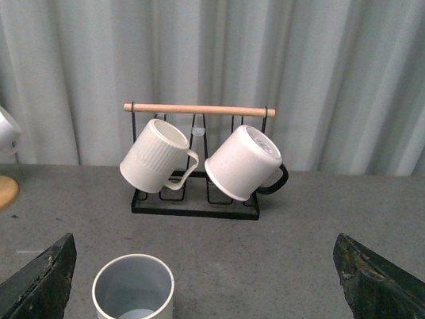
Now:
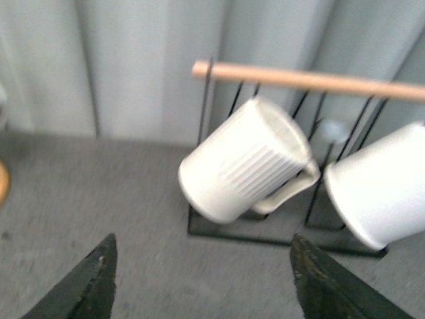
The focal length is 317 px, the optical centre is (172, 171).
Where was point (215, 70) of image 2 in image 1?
[135, 106]
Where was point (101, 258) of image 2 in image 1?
on the gripper
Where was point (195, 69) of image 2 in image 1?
[125, 106]
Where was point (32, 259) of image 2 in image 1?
[30, 227]
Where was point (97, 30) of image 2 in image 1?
[78, 95]
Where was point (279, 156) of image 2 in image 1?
[165, 143]
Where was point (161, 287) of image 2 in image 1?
[110, 237]
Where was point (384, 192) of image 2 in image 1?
[228, 161]
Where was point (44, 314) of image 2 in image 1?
on the gripper
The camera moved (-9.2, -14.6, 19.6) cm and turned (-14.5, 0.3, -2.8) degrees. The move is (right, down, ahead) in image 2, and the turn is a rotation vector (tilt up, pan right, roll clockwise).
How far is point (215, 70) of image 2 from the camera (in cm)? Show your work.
Match in image 1: (135, 106)
Lens distortion: small
Without the rotation = (135, 106) rotated by (14.5, -0.3, 2.8) degrees = (135, 14)
Shift in x = 135 - 215 = -80 px
Pixels from centre = 135 - 172 = -37 px
Depth = (focal length * move right - pixels from centre * move ahead) / shift = (317 * (-9.2) - (-37) * 19.6) / (-80) = (-2916.4 - (-725.2)) / (-80) = -2191.2 / (-80) = 27.4 cm
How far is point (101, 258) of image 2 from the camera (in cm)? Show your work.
Match in image 1: it moves with the camera, so can't triangulate
Estimated depth: about 8.4 cm
